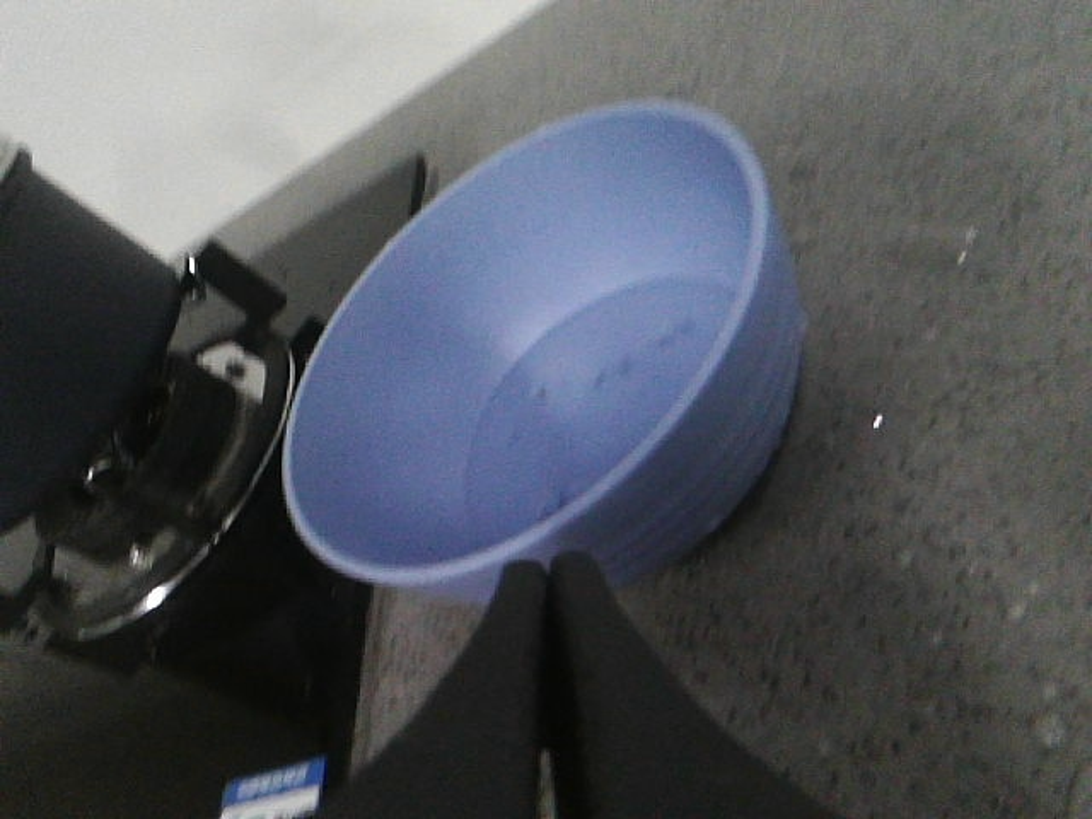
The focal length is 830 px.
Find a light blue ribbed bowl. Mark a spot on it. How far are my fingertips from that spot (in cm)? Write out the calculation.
Where the fingertips would meet: at (557, 618), depth ≈ 11.7 cm
Light blue ribbed bowl: at (546, 359), depth ≈ 27.3 cm
Ahead = object depth − fingertip depth = 27.3 − 11.7 = 15.6 cm
Right of the fingertips ≈ -0.3 cm
Down from the fingertips ≈ -4.3 cm
Distance = √(ahead² + right² + down²) = √(15.6² + (-0.3)² + (-4.3)²) = 16.2 cm
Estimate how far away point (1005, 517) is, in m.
0.181
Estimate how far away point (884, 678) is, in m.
0.177
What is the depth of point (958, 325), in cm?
21.5
